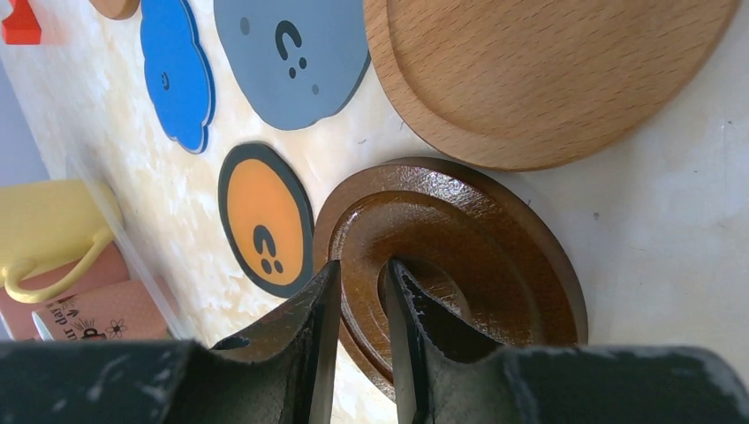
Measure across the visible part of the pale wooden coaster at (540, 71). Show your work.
Actual size ≈ 7.7 cm
Edge pixels: (382, 85), (684, 85)
Size in pixels = 684 - 382 = 302 px
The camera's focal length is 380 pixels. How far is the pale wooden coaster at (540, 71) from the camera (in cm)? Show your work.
Distance = focal length · actual size / size in pixels = 380 · 7.7 / 302 = 9.7 cm
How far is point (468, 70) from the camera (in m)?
0.105
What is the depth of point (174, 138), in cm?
24.0
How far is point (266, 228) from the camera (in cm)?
20.7
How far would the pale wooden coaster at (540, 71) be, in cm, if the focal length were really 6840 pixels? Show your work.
Distance = focal length · actual size / size in pixels = 6840 · 7.7 / 302 = 174.4 cm
